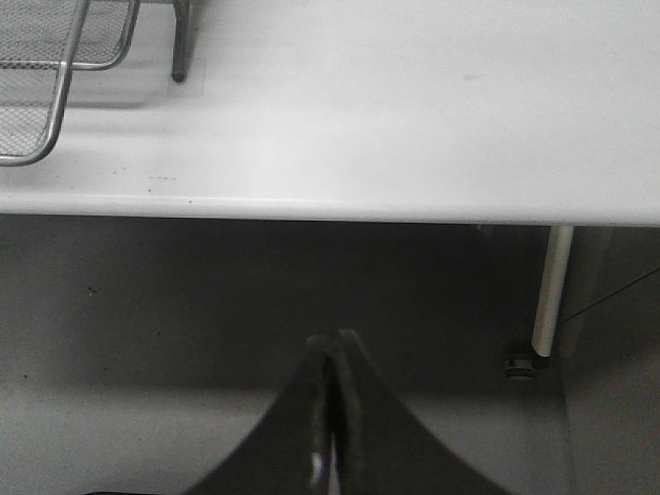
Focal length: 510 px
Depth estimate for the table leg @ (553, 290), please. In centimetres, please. About 98.4 centimetres from the camera.
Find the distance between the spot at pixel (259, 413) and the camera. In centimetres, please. Estimated at 105.8 centimetres.
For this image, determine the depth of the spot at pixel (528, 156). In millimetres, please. It's roughly 394 millimetres from the lens.
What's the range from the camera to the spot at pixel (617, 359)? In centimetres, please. Somewhere near 76.5 centimetres.
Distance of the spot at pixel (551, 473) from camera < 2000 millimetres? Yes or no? yes
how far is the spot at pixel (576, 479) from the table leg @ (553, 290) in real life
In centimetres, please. Estimated: 35.4 centimetres.
